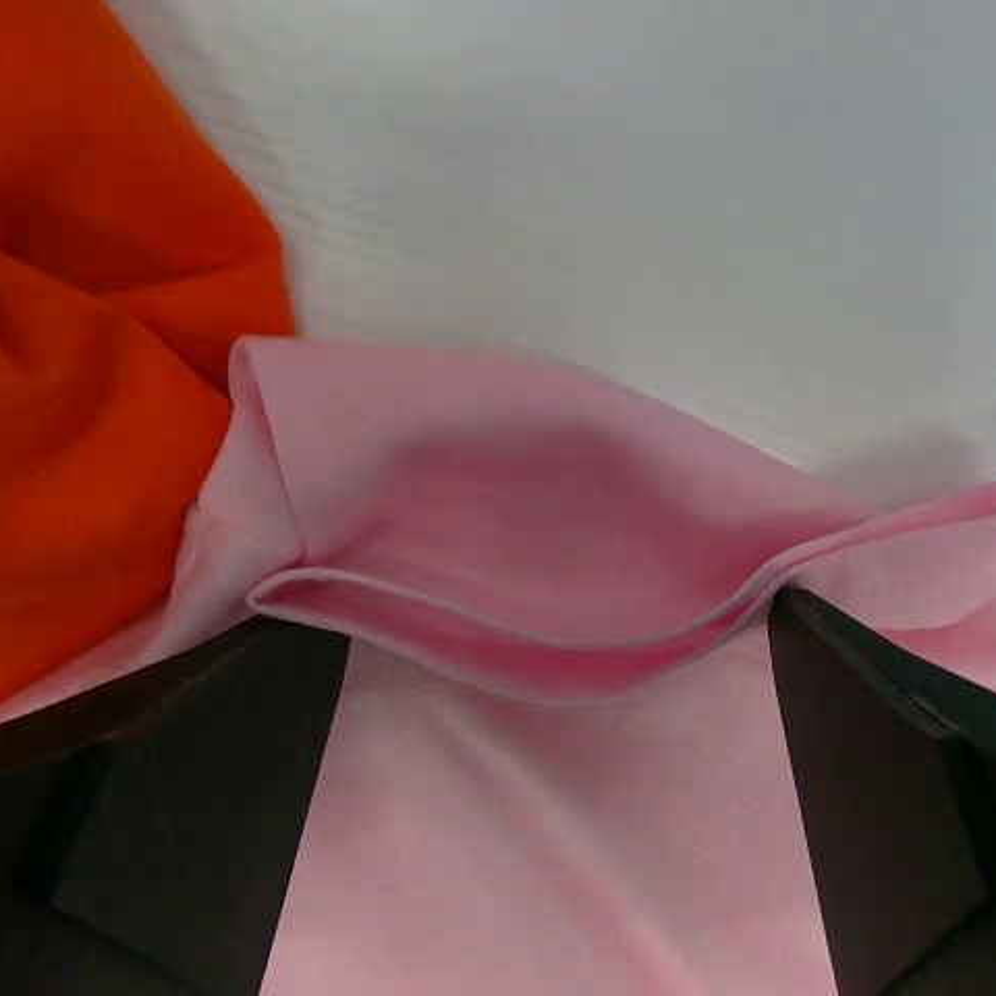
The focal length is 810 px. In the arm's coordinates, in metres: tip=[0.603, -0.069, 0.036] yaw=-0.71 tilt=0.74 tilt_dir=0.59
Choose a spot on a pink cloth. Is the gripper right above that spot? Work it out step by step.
Pink cloth: pixel (544, 820)
Spot straight below the gripper: (554, 602)
Offset right in the picture ≈ -0.002 m
Offset up in the picture ≈ -0.044 m
Picture right, in the arm's axes = (cos(yaw), sin(yaw)) = (cos(-0.71), sin(-0.71)) = (0.758, -0.652)
Picture up, in the arm's axes = (-sin(yaw), cos(yaw)) = (0.652, 0.758)
Move = offset right * picture right + offset up * picture up = -0.002 * (0.758, -0.652) + (-0.044) * (0.652, 0.758) = (-0.030, -0.032) m
Goal = tip + move = (0.603, -0.069) + (-0.030, -0.032) = (0.573, -0.101) m
Distance to move = sqrt((-0.030)^2 + (-0.032)^2) = 0.044 m
Lined up (within 0.02 m)? 0.044 >= 0.02, so no
